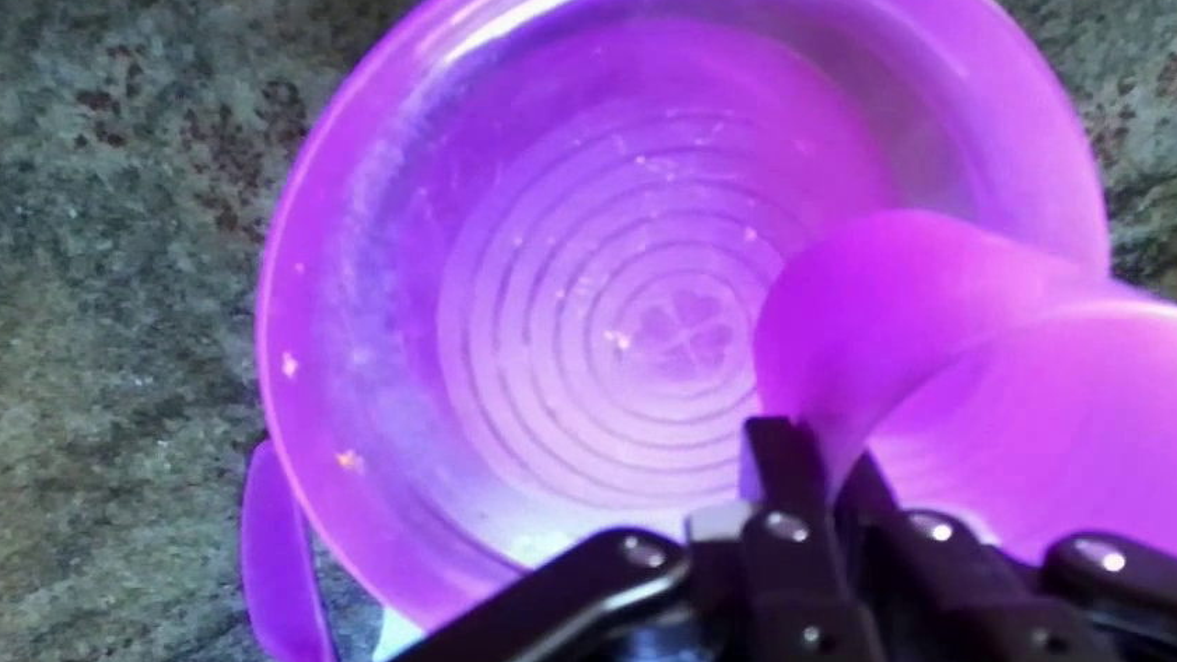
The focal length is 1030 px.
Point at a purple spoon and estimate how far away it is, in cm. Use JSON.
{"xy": [282, 566], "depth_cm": 31.2}
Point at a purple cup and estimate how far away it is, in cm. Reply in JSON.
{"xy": [1090, 430], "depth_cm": 18.5}
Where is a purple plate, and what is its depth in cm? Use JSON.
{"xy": [574, 195], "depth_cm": 22.5}
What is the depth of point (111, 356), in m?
0.280
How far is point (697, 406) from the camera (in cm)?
24.7
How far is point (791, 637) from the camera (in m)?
0.097
